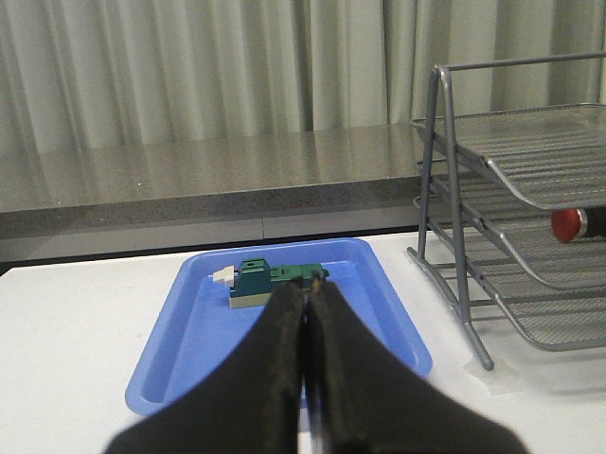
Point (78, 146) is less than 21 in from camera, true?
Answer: no
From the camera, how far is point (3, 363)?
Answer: roughly 19.6 in
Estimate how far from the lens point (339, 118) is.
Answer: roughly 50.4 in
